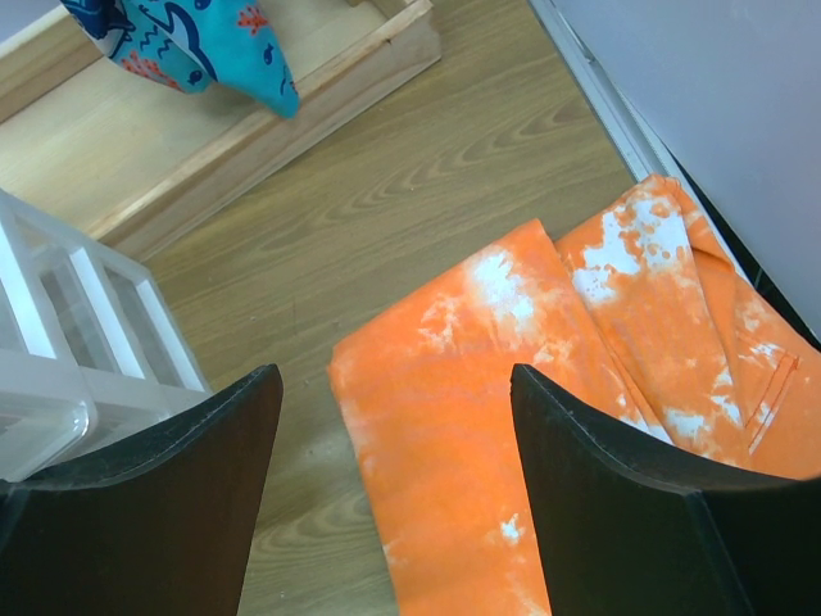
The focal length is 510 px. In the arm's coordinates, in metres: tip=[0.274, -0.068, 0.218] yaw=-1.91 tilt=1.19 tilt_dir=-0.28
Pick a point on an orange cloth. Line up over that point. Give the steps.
Orange cloth: pixel (634, 311)
Going straight down, the gripper lands at: (449, 428)
Error right in the image ≈ 0.116 m
Error up in the image ≈ 0.064 m
Image right, in the arm's axes = (cos(yaw), sin(yaw)) = (cos(-1.91), sin(-1.91)) = (-0.333, -0.943)
Image up, in the arm's axes = (-sin(yaw), cos(yaw)) = (0.943, -0.333)
Move = error right * image right + error up * image up = 0.116 * (-0.333, -0.943) + 0.064 * (0.943, -0.333) = (0.022, -0.131) m
New position = tip + move = (0.274, -0.068) + (0.022, -0.131) = (0.296, -0.199) m
Length of the move = sqrt(0.022^2 + (-0.131)^2) = 0.133 m
Lined up before moving (within 0.02 m)? 0.133 >= 0.02, so no
